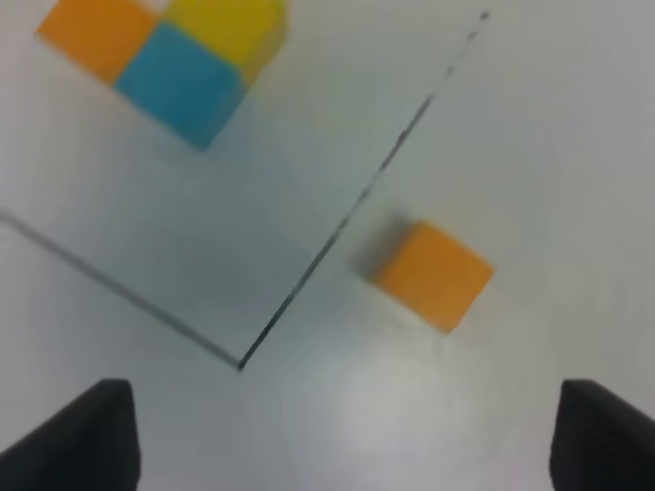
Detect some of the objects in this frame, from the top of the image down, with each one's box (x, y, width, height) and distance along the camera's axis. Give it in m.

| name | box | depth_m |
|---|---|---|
| orange cube | [37, 0, 121, 84] | 0.312 |
| yellow cube | [164, 0, 123, 85] | 0.316 |
| blue cube | [116, 23, 130, 126] | 0.315 |
| orange cube | [376, 222, 117, 110] | 0.301 |

